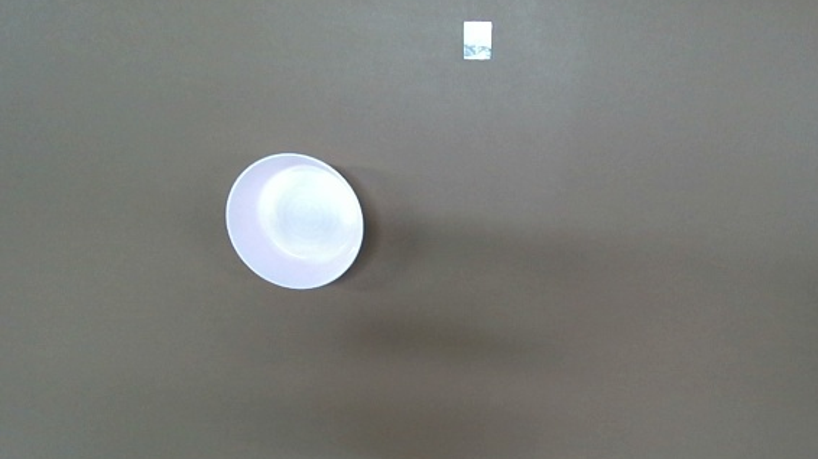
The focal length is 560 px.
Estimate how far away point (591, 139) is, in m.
0.509
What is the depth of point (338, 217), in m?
0.530
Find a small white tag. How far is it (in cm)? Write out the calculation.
Location: (479, 42)
Opposite edges: (477, 20), (477, 59)
Apparent size = 59 − 20 = 39 px
True size ≈ 3.1 cm
Depth = focal length × true size ÷ apparent size = 560 × 3.1 ÷ 39 = 44.5 cm
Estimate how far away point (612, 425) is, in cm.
60.9
